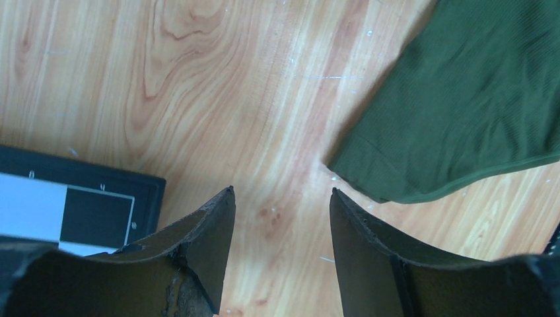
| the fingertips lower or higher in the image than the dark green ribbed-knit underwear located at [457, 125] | Lower. |
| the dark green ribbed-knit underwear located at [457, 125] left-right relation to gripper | Right. |
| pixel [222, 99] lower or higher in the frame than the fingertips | Higher. |
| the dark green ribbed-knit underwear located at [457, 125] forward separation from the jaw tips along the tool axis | 7.6 centimetres. |
